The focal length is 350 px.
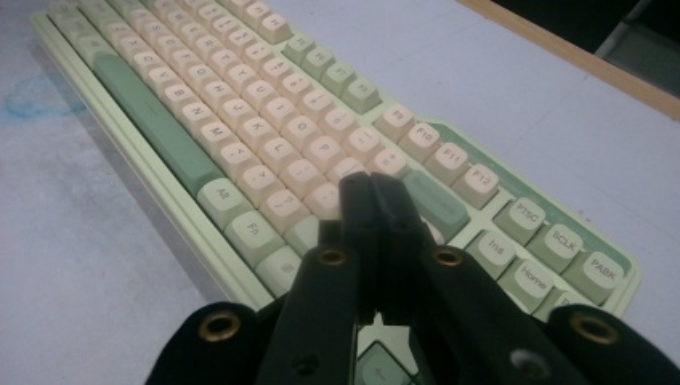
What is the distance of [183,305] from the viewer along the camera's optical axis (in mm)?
154

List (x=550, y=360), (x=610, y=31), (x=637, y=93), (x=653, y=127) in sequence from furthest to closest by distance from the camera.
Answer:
(x=610, y=31) > (x=637, y=93) > (x=653, y=127) > (x=550, y=360)

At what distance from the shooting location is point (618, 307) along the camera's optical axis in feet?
0.503

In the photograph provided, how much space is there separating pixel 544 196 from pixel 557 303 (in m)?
0.064

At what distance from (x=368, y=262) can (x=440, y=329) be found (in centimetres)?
2.2

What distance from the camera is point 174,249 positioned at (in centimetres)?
16.9

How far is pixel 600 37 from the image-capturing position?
1322 millimetres

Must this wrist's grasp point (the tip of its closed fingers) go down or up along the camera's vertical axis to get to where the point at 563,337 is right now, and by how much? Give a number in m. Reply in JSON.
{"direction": "down", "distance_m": 0.017}

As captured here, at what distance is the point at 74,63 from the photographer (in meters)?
0.208

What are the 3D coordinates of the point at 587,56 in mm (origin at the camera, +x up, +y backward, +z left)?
(155, -395, -284)

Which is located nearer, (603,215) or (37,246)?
(37,246)

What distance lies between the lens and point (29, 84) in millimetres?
222

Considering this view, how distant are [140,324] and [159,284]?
0.060 ft

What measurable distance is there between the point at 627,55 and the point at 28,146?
5.575ft

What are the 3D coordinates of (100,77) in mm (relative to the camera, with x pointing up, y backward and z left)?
(67, -203, 140)

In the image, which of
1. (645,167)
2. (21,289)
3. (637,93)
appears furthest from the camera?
(637,93)

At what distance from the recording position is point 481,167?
0.580 ft

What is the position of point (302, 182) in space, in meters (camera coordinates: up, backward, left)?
(0.005, -0.167, 0.018)

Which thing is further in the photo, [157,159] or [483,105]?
[483,105]

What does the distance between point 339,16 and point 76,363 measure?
32.4cm

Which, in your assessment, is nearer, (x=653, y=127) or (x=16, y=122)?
(x=16, y=122)

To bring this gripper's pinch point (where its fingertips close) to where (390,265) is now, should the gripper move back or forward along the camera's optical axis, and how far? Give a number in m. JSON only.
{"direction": "back", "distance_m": 0.034}

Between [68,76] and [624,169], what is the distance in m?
0.385

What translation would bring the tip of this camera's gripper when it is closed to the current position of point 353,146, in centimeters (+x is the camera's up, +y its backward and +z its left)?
(3.0, -7.0, 0.1)

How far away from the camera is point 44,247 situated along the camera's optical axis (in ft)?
0.527

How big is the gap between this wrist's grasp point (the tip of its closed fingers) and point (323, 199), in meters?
0.053

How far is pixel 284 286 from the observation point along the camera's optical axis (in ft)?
0.442
